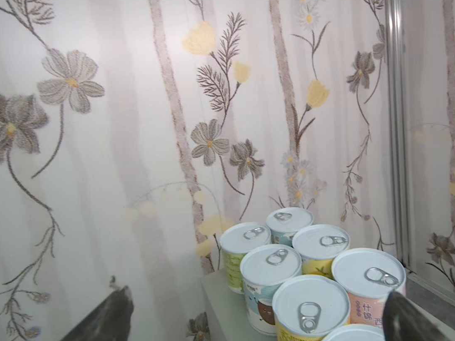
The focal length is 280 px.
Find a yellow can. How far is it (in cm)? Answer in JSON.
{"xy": [311, 299], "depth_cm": 27.9}
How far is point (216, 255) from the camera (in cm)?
69.9
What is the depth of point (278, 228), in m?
0.414
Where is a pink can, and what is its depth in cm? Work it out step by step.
Position in the image: (367, 270)
Edges: (347, 294), (405, 274)
Size in the image = sqrt((405 - 347)^2 + (294 - 274)^2) = 61 px
True size ≈ 6.6 cm
Depth = focal length * true size / size in the image = 280 * 6.6 / 61 = 30.3 cm
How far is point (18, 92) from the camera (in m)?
0.495
